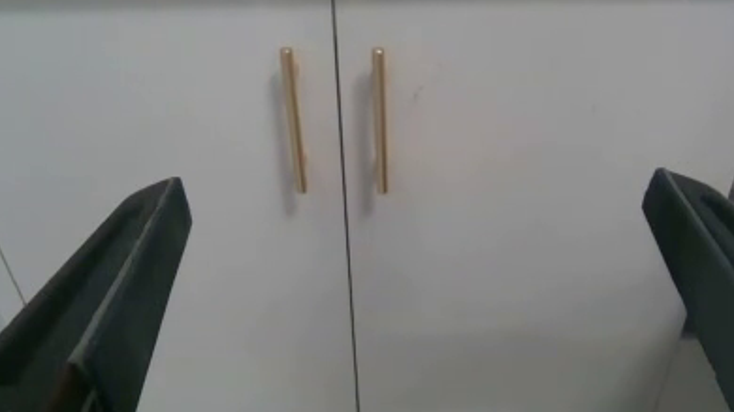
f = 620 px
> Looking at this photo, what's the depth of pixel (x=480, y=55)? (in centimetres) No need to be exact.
55 cm or so.
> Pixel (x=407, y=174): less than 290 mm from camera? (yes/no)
no
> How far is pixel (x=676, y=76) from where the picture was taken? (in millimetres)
Estimated at 555 mm.
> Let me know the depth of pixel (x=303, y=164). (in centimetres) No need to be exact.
The depth is 59 cm.
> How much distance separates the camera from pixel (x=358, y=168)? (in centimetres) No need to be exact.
It's 62 cm away.
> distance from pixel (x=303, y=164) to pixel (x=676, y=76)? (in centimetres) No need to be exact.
About 35 cm, straight-line.
